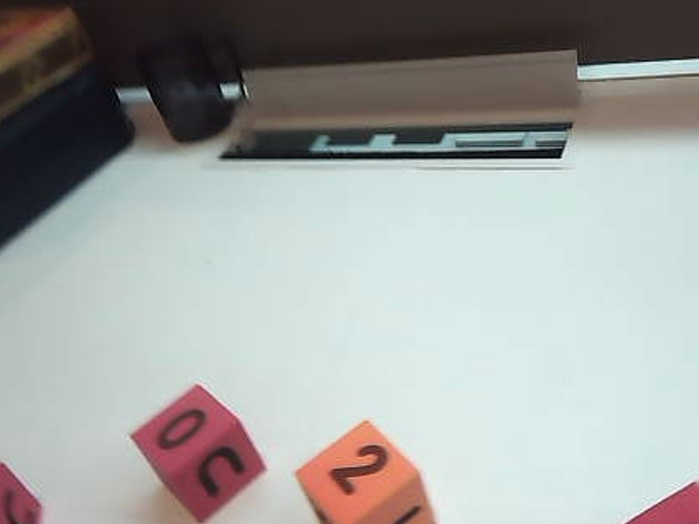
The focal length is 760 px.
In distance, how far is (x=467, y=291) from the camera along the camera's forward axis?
22.27 inches

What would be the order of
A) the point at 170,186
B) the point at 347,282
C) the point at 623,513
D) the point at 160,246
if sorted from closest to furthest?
1. the point at 623,513
2. the point at 347,282
3. the point at 160,246
4. the point at 170,186

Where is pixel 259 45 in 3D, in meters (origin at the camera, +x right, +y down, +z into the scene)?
(-0.100, -0.241, 0.869)

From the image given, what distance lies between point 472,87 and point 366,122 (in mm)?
125

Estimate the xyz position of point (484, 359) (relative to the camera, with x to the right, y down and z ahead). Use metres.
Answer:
(0.092, 0.066, 0.508)

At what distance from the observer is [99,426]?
0.558 metres

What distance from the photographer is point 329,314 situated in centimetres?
58.7

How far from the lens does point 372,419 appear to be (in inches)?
19.43

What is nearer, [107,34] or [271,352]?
[271,352]

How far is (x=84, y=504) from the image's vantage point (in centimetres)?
50.2

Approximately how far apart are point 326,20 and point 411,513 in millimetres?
569

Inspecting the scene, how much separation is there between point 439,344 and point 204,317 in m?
0.206

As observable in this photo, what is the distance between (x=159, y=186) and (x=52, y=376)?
27.3 cm

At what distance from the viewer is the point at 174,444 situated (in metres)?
0.453

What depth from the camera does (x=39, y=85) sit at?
2.845 ft

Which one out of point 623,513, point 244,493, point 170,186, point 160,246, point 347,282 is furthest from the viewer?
point 170,186

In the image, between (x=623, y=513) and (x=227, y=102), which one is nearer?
(x=623, y=513)

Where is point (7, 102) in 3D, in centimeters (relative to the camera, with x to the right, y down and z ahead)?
(-35.9, -16.7, 83.7)

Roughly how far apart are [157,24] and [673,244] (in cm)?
63.5

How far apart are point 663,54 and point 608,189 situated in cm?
17.3

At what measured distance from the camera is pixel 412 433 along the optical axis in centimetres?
47.6

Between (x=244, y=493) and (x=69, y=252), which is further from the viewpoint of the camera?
(x=69, y=252)

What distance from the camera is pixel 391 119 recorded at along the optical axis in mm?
812
